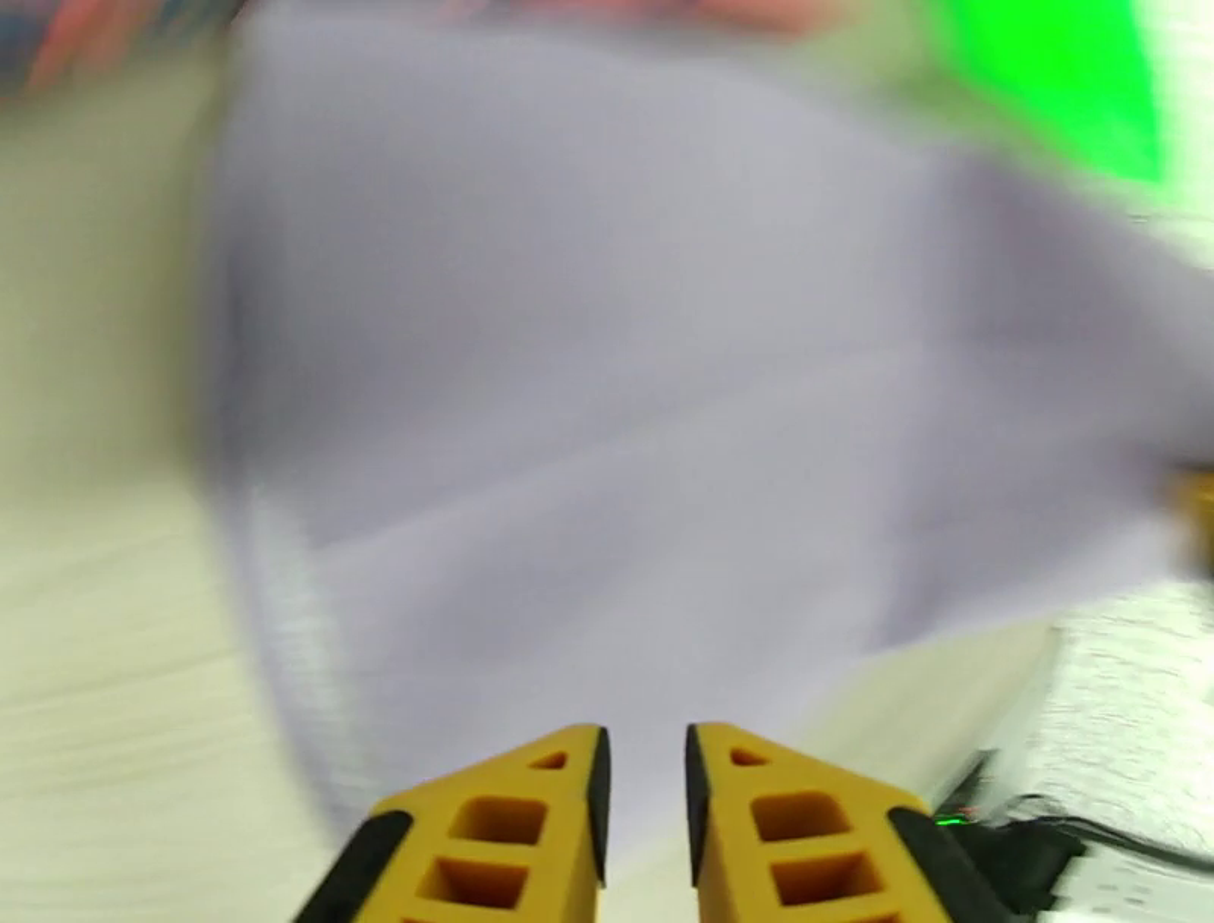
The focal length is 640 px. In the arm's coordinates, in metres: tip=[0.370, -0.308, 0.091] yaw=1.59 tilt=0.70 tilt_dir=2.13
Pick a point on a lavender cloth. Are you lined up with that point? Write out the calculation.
Lavender cloth: at (654, 389)
Where the gripper would land if it went straight down: (456, 610)
Offset right in the image ≈ 0.058 m
Offset up in the image ≈ 0.052 m
Image right, in the arm's axes = (cos(yaw), sin(yaw)) = (cos(1.59), sin(1.59)) = (-0.019, 1.000)
Image up, in the arm's axes = (-sin(yaw), cos(yaw)) = (-1.000, -0.019)
Move = offset right × image right + offset up × image up = 0.058 × (-0.019, 1.000) + 0.052 × (-1.000, -0.019) = (-0.053, 0.057) m
Target = tip + move = (0.370, -0.308) + (-0.053, 0.057) = (0.317, -0.251) m
Length of the move = √((-0.053)² + 0.057²) = 0.078 m
Lined up (within 0.02 m)? 0.078 ≥ 0.02, so no
